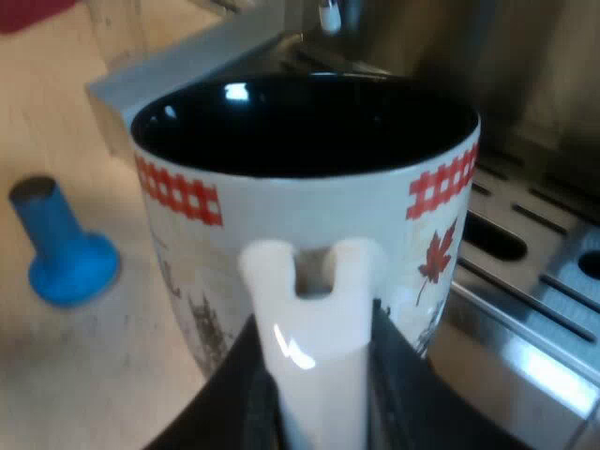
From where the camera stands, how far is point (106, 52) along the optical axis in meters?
0.473

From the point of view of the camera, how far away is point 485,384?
0.278 metres

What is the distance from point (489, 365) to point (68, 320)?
0.237 meters

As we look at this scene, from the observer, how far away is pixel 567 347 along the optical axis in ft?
0.927

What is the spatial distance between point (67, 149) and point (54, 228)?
169 mm

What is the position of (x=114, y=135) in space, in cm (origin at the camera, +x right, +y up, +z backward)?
(-14.2, 7.3, -42.4)

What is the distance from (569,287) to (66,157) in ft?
1.228

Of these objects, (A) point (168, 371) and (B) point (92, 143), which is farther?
(B) point (92, 143)

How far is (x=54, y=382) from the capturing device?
0.309 metres

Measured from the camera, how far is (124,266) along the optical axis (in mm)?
368

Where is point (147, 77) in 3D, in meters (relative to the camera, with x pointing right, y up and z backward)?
(-0.118, 0.116, -0.425)

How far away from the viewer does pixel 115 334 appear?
331mm

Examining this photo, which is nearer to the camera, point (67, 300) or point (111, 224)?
point (67, 300)

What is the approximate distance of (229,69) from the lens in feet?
1.471

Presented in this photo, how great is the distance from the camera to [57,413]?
296mm

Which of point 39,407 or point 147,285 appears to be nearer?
point 39,407

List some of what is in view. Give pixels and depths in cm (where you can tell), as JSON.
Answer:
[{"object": "mug", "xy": [301, 216]}, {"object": "wooden table", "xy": [57, 141], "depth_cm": 47.3}, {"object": "espresso machine", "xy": [526, 66]}, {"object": "slotted drip tray", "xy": [526, 281], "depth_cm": 30.9}, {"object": "blue tamper", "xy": [62, 247], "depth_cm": 32.7}]
